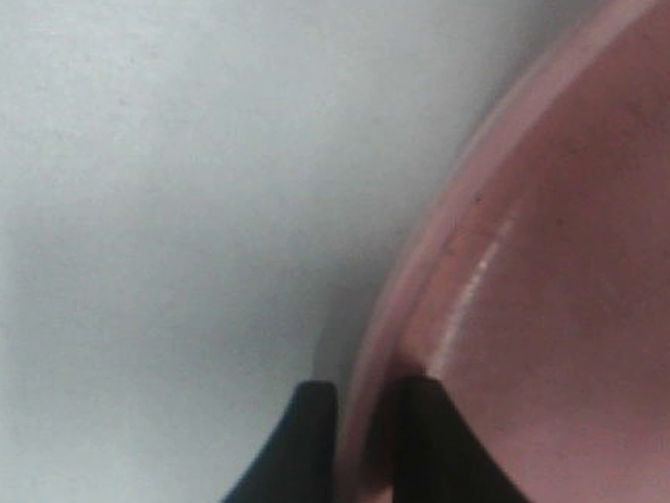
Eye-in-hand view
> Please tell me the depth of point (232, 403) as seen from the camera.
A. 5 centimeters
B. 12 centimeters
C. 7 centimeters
B. 12 centimeters
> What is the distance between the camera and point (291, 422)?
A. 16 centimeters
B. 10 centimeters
B. 10 centimeters
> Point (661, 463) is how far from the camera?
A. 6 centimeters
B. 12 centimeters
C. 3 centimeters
B. 12 centimeters
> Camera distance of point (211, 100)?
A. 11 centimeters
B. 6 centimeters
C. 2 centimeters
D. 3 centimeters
A. 11 centimeters
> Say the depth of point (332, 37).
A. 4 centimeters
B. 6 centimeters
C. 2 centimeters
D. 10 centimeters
D. 10 centimeters
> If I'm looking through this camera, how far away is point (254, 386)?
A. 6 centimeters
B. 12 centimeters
B. 12 centimeters
